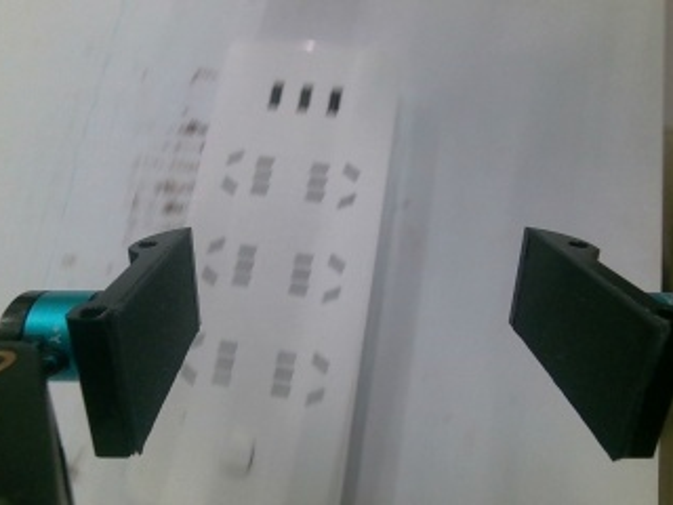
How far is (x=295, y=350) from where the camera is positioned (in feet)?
0.607

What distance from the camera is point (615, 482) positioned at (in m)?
0.196

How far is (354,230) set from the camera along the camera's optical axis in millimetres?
197

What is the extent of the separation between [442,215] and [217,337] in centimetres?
12.1

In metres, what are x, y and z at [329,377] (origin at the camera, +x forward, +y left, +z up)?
(0.182, 0.003, -0.050)

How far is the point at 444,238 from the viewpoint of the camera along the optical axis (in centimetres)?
22.4

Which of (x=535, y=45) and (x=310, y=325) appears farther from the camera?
(x=535, y=45)

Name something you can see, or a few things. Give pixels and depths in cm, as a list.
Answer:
- strip (291, 274): 19.3 cm

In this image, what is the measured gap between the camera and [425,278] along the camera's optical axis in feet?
0.719

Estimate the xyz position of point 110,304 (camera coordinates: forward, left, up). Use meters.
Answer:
(0.072, 0.037, -0.008)

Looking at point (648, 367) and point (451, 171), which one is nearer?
point (648, 367)

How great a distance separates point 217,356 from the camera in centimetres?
18.5

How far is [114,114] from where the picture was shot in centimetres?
24.7

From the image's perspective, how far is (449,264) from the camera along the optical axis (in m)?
0.221

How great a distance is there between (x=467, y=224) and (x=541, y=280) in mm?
126

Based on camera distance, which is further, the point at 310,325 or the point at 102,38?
the point at 102,38

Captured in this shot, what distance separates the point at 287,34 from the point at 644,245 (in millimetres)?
213

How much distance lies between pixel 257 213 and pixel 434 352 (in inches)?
4.02
